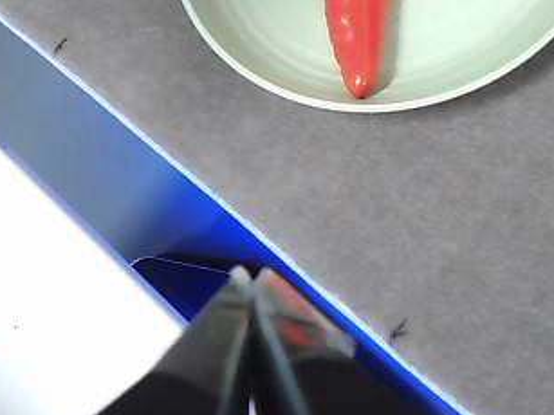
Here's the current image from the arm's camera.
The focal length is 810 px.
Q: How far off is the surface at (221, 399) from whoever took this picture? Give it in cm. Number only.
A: 9.4
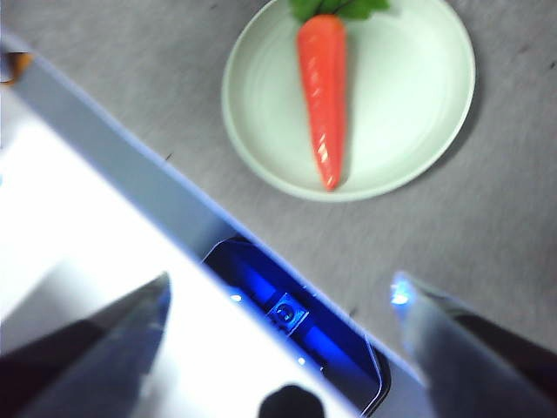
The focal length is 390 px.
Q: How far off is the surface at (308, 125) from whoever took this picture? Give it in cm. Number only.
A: 34.1
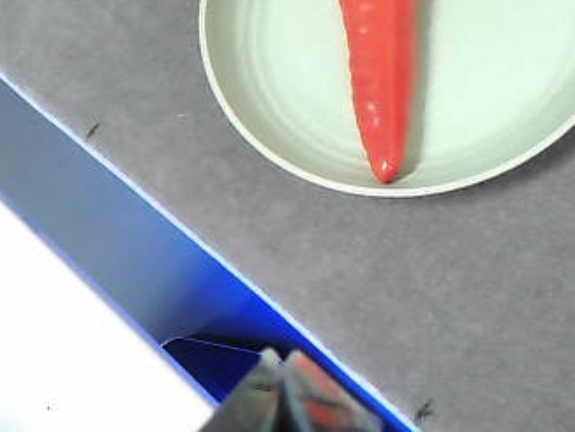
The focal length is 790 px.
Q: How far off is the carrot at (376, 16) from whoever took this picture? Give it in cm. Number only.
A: 36.2
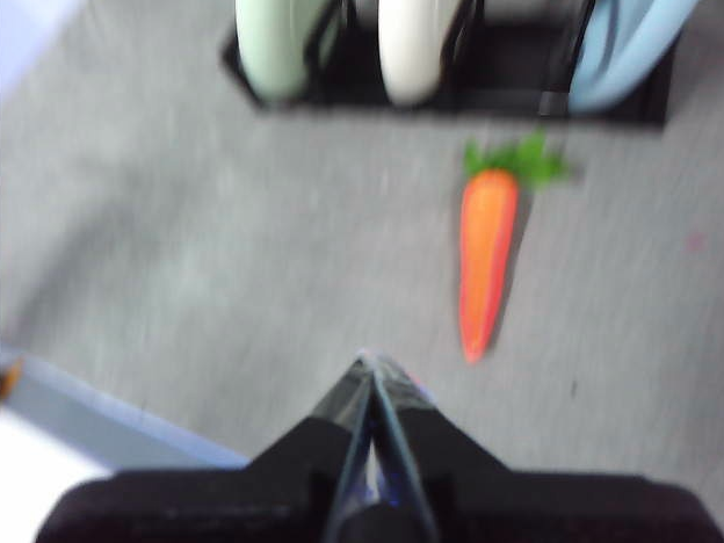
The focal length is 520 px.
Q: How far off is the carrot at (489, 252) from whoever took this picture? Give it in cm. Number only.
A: 37.8
